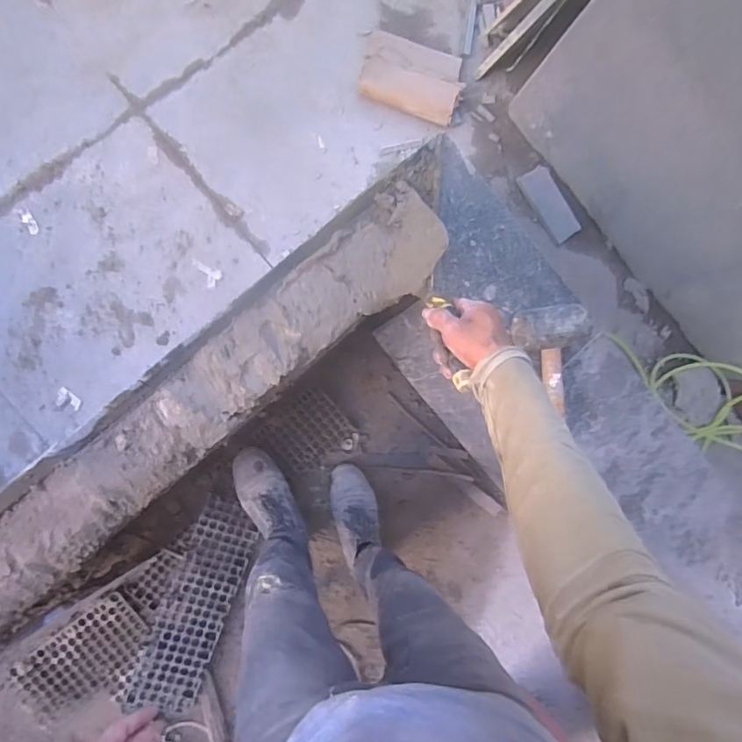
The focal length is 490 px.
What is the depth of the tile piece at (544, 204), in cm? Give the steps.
Edges: (529, 171), (569, 239)
True span ≈ 18.9 cm
Span in the image = √((569 - 529)² + (239 - 171)²) = 79 px
Depth = focal length × true span / span in the image = 490 × 18.9 / 79 = 117.2 cm
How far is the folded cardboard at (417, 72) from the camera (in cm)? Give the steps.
Edges: (363, 61), (459, 95)
True span ≈ 23.5 cm
Span in the image = √((459 - 363)² + (95 - 61)²) = 102 px
Depth = focal length × true span / span in the image = 490 × 23.5 / 102 = 112.9 cm
